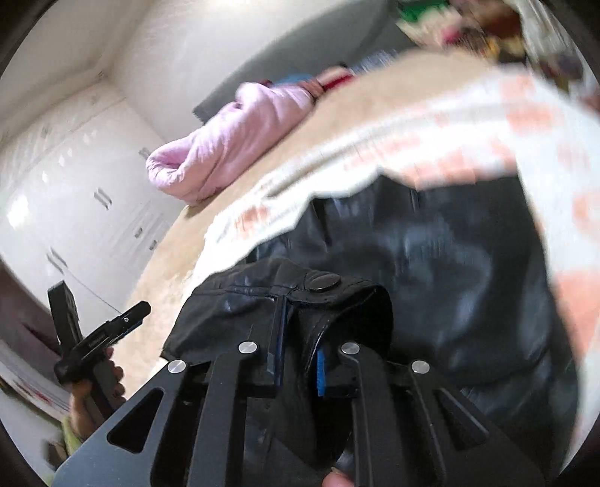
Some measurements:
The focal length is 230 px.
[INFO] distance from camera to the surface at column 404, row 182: 0.27 m.
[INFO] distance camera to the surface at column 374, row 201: 0.27 m.
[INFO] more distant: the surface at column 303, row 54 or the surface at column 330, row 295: The surface at column 303, row 54.
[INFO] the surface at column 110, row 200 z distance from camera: 1.70 m.
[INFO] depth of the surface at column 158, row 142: 2.29 m.
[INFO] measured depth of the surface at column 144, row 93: 1.86 m.
